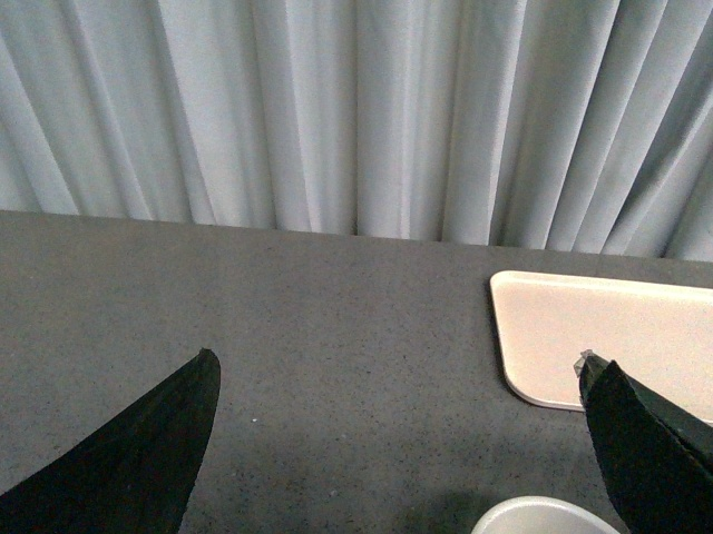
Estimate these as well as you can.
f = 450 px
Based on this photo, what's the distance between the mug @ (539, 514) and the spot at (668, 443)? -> Estimated: 21.4 cm.
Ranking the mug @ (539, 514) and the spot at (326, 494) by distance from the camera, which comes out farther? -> The more distant is the spot at (326, 494).
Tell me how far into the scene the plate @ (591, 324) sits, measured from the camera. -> Looks like 50.5 cm.
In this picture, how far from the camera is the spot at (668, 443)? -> Its depth is about 7.3 cm.
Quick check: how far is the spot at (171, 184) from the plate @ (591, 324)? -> Best guess: 62.4 cm.
